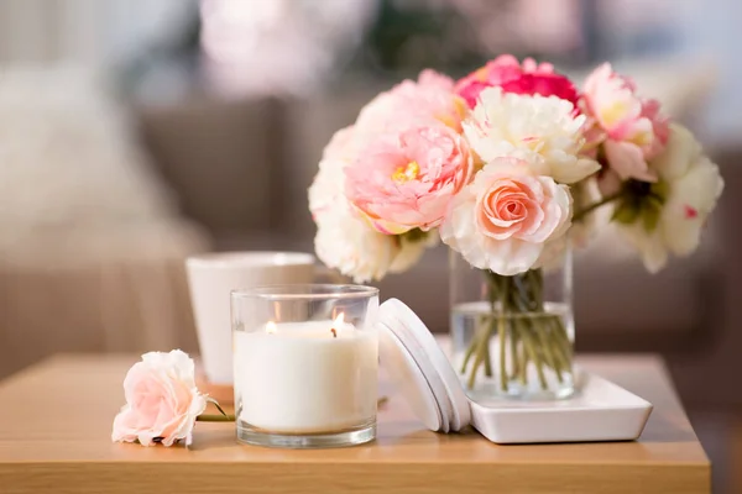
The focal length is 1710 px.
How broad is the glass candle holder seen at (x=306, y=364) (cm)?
8.2 cm.

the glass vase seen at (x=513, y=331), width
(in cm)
8.2 cm.

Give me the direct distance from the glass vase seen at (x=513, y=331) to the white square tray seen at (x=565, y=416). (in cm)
12.6 cm.

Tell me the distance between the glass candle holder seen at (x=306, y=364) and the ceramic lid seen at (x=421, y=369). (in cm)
8.1 cm.

